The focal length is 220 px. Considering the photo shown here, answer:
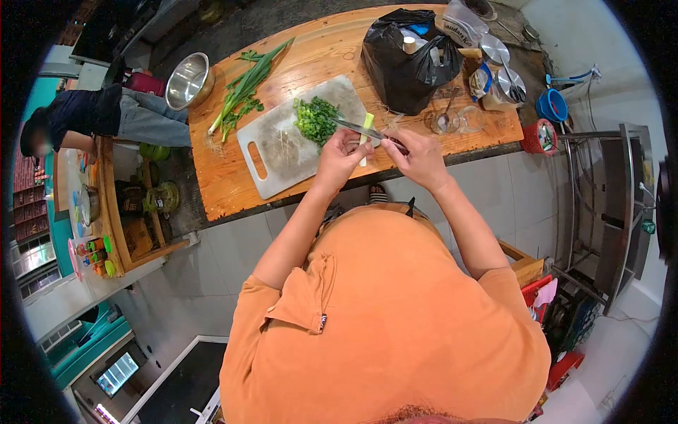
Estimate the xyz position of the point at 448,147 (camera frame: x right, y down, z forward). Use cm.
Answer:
(31.6, -19.2, 58.5)

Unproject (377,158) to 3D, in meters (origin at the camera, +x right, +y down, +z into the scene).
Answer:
(0.097, -0.150, 0.604)

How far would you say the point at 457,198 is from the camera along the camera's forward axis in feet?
1.189

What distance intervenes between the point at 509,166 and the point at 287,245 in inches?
62.56

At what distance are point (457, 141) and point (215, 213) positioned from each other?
84.4 cm

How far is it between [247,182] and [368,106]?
440mm

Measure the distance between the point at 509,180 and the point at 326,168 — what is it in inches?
59.73

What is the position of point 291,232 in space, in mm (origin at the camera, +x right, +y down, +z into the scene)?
(-89, 36, 364)

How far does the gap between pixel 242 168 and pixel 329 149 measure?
404 mm

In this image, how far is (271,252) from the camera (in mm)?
370

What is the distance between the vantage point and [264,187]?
637 millimetres

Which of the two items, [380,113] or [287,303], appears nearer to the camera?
[287,303]

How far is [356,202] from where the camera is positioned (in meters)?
1.267

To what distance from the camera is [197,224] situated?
1578 mm

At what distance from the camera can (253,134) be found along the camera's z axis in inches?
24.03

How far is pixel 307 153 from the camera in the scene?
61.1 centimetres

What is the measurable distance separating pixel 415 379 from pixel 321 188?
30.8cm

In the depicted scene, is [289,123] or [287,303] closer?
[287,303]

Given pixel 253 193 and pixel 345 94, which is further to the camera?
pixel 253 193

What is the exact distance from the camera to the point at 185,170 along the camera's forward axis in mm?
1478

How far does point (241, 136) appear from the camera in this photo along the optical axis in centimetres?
61.6
